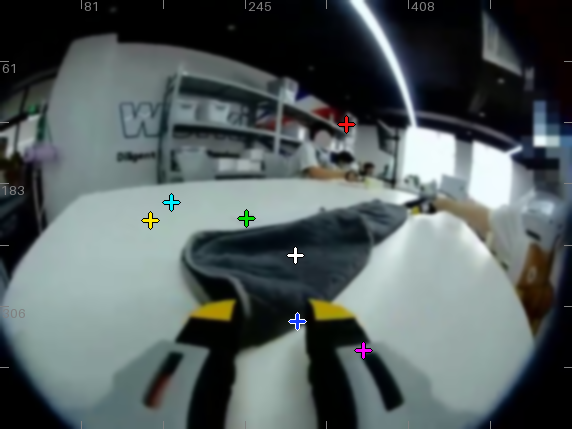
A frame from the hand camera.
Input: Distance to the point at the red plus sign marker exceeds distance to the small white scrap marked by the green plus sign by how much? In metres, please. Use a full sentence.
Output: Along the depth axis, the point at the red plus sign marker lies beyond the small white scrap marked by the green plus sign by 4.579 m.
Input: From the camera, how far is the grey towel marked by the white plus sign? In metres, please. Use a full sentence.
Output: The camera depth at the grey towel marked by the white plus sign is 0.217 m.
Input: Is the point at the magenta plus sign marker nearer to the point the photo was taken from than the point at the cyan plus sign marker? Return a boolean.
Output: true
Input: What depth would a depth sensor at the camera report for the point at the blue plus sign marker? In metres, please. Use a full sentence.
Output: The point at the blue plus sign marker sits 0.136 m from the camera.
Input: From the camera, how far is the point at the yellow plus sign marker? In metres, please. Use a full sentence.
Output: The point at the yellow plus sign marker has a depth from the camera of 0.319 m.
